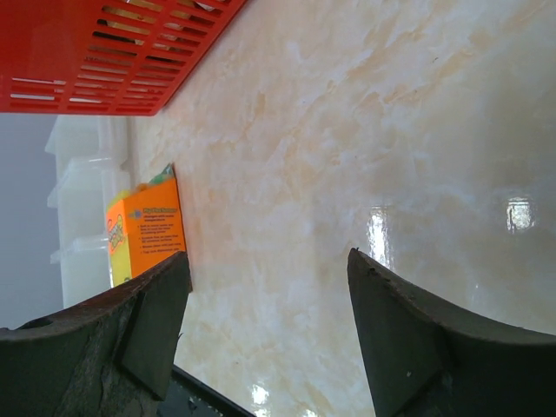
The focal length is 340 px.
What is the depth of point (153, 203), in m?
0.385
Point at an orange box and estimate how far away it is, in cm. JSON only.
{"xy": [143, 221], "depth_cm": 37.3}
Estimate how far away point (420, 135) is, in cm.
18.6
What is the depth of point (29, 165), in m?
0.774
